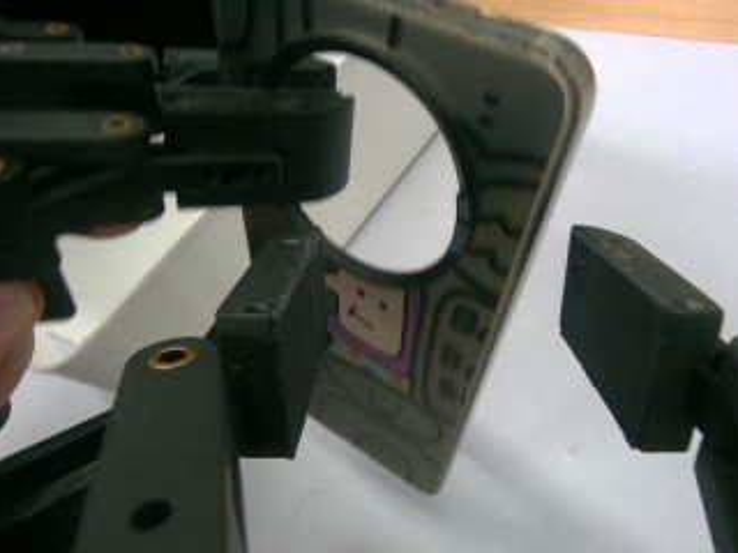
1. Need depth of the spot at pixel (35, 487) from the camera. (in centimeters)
7.0 cm
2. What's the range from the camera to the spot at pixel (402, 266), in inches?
11.5 in
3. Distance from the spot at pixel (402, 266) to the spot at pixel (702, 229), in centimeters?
15.5 cm
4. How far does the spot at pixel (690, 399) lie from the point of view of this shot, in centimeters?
7.4 cm
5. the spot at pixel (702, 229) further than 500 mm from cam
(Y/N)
N
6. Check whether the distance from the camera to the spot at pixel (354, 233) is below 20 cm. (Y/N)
N
